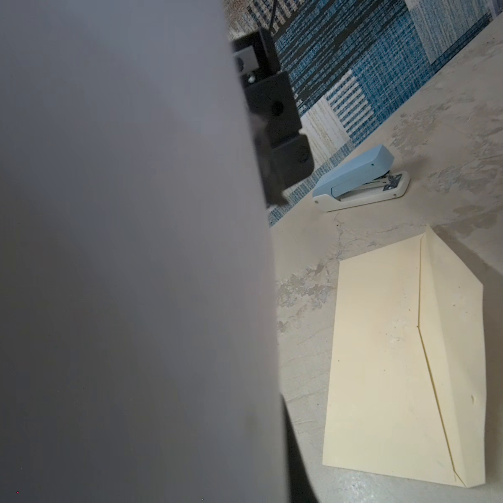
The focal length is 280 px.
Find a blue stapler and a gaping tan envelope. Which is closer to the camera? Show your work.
Blue stapler: at (361, 182), depth ≈ 41.4 cm
Gaping tan envelope: at (406, 397), depth ≈ 23.8 cm
Comparison: 23.8 < 41.4
Closer to the camera: gaping tan envelope
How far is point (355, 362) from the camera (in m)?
0.290
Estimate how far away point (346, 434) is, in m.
0.253
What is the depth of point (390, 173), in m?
0.414
